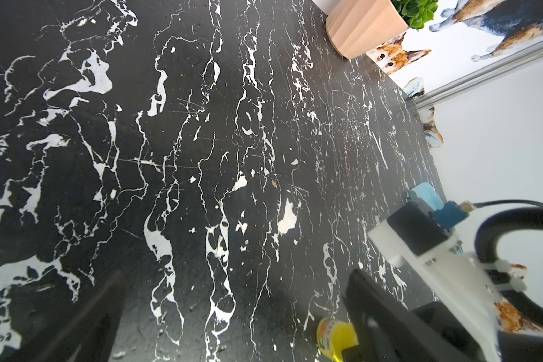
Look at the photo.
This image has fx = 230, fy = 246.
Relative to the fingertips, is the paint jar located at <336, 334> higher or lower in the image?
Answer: lower
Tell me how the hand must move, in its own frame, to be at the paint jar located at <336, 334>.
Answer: 9.7 cm to the right, 16.1 cm down, 6.2 cm forward
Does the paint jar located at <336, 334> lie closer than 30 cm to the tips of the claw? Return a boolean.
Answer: true
